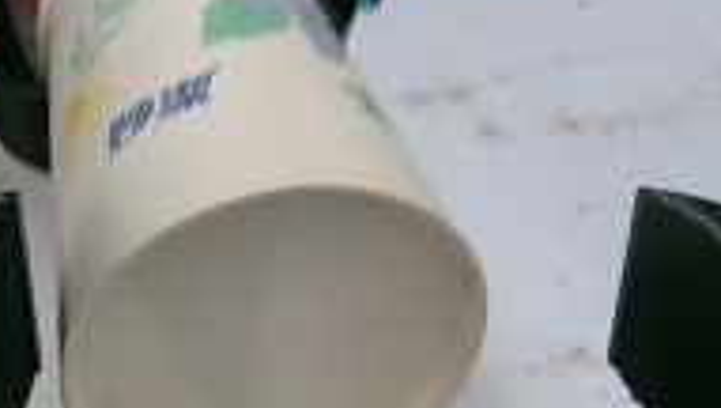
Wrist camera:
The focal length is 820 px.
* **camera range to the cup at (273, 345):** 4.2 in.
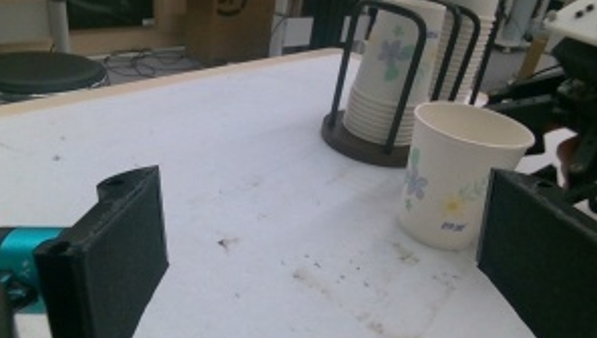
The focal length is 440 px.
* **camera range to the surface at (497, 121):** 11.6 in.
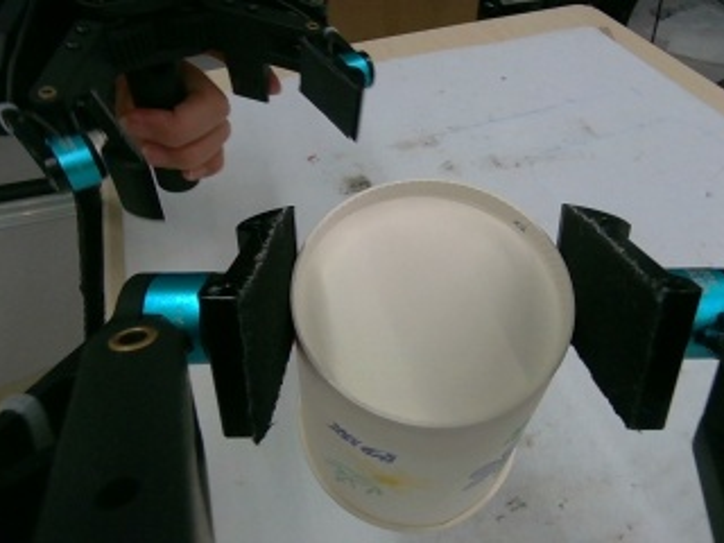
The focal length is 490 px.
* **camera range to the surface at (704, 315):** 2.8 in.
